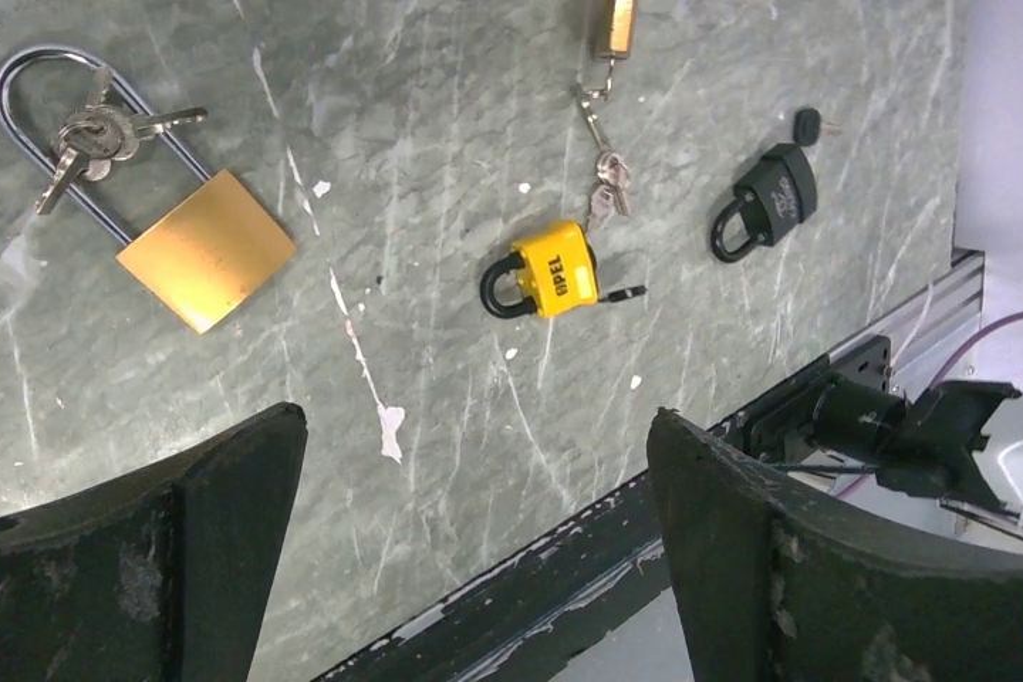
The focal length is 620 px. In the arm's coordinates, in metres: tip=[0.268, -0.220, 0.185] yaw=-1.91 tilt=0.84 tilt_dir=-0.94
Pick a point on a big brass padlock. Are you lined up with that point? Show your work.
Big brass padlock: at (203, 252)
Going straight down, the gripper lands at: (294, 309)
Error right in the image: about -0.039 m
Error up in the image: about 0.031 m
Image right, in the arm's axes = (cos(yaw), sin(yaw)) = (cos(-1.91), sin(-1.91)) = (-0.333, -0.943)
Image up, in the arm's axes = (-sin(yaw), cos(yaw)) = (0.943, -0.333)
Move = error right * image right + error up * image up = -0.039 * (-0.333, -0.943) + 0.031 * (0.943, -0.333) = (0.042, 0.026) m
Target = tip + move = (0.268, -0.220) + (0.042, 0.026) = (0.310, -0.194) m
Distance to move = sqrt(0.042^2 + 0.026^2) = 0.049 m
Lined up (within 0.02 m)? 0.049 >= 0.02, so no
